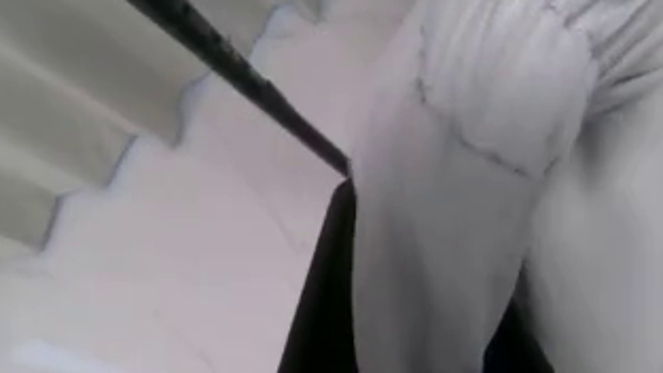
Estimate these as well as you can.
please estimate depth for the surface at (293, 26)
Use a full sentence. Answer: From the viewpoint of this photo, the surface at (293, 26) is 1.48 m away.
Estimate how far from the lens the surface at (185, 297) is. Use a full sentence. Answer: The surface at (185, 297) appears at a camera distance of 1.35 m.
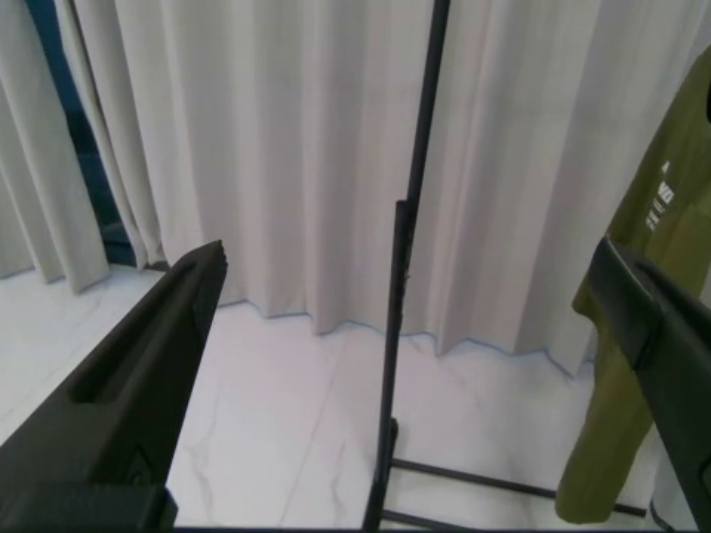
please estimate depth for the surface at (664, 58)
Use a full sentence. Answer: From the viewpoint of this photo, the surface at (664, 58) is 1.08 m away.
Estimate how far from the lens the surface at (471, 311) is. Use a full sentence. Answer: The surface at (471, 311) appears at a camera distance of 1.56 m.
